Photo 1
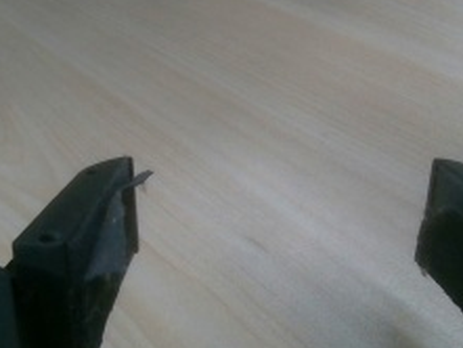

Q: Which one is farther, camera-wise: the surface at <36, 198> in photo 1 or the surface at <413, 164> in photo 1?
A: surface at <36, 198> in photo 1
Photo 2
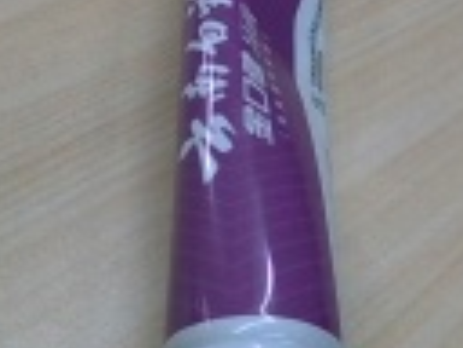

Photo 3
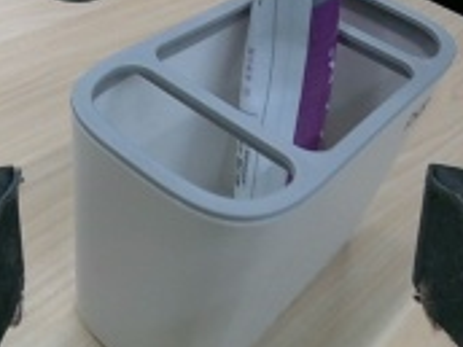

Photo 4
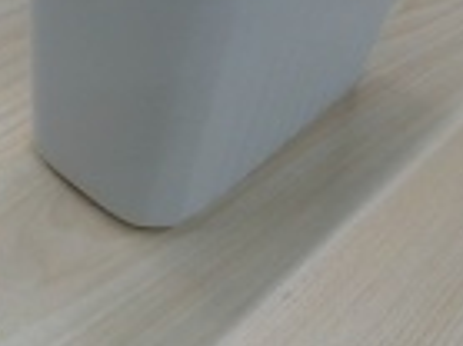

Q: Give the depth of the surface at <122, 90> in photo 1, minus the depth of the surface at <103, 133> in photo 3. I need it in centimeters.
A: 4.3
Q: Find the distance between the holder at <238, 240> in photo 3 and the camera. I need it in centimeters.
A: 15.2
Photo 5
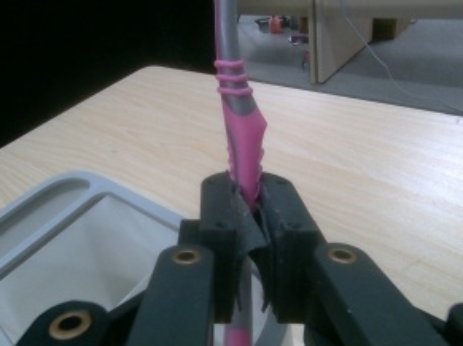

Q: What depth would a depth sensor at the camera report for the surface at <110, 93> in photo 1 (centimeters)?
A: 20.2
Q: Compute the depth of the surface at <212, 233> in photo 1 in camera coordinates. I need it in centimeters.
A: 15.5
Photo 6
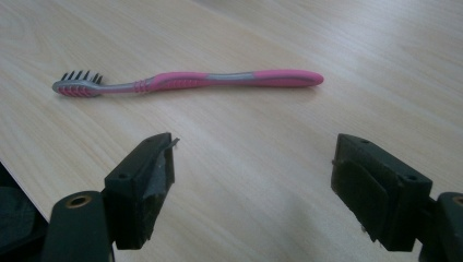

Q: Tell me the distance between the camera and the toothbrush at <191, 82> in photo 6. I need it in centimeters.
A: 16.7
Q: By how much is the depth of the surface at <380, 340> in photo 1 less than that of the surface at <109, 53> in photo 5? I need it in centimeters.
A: 76.0
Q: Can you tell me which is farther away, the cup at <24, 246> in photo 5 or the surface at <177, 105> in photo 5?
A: surface at <177, 105> in photo 5
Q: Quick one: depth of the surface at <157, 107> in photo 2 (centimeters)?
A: 17.7
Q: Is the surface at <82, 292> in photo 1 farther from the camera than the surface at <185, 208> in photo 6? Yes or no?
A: No
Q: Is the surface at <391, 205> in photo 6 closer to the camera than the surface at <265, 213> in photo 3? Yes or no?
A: Yes
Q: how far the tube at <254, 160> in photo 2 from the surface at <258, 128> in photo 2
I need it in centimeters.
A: 0.8
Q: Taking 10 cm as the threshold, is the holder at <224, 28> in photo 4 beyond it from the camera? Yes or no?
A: Yes
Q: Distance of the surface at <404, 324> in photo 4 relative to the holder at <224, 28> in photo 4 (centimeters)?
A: 11.4
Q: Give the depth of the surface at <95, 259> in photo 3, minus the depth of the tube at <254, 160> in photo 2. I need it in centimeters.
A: 5.7
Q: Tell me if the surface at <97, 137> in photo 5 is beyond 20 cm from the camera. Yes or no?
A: Yes
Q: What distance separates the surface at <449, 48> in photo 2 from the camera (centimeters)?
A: 21.1
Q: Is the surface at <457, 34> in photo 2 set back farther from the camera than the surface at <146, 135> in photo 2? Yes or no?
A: Yes
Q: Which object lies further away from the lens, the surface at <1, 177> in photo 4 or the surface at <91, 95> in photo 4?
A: surface at <1, 177> in photo 4
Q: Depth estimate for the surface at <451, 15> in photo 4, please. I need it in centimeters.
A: 37.5
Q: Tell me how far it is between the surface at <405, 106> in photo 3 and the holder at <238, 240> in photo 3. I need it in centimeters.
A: 8.0
